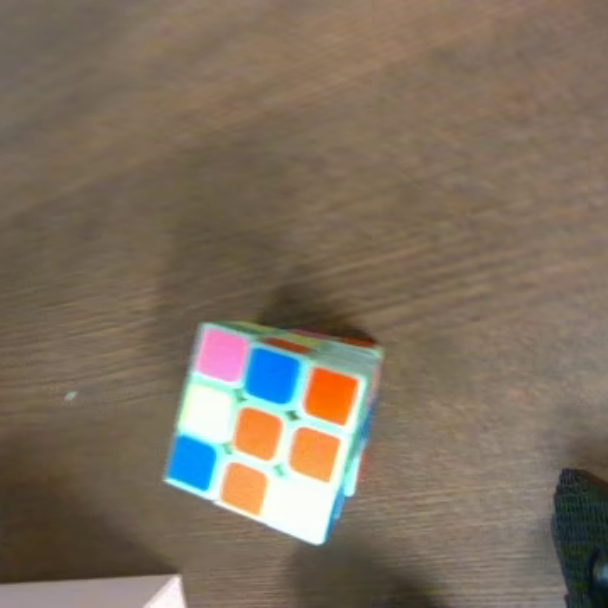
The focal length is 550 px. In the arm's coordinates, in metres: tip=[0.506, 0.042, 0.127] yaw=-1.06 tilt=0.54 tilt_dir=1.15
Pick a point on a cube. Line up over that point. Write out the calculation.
Cube: at (272, 429)
Where the gripper would land: (344, 418)
Gap right in the picture ≈ -0.024 m
Gap up in the picture ≈ -0.005 m
Picture right, in the arm's axes = (cos(yaw), sin(yaw)) = (cos(-1.06), sin(-1.06)) = (0.489, -0.872)
Picture up, in the arm's axes = (-sin(yaw), cos(yaw)) = (0.872, 0.489)
Move = gap right · picture right + gap up · picture up = -0.024 · (0.489, -0.872) + (-0.005) · (0.872, 0.489) = (-0.016, 0.018) m
Target = tip + move = (0.506, 0.042) + (-0.016, 0.018) = (0.490, 0.060) m
Length of the move = √((-0.016)² + 0.018²) = 0.024 m
Lined up to begin with (within 0.02 m)? 0.024 ≥ 0.02, so no
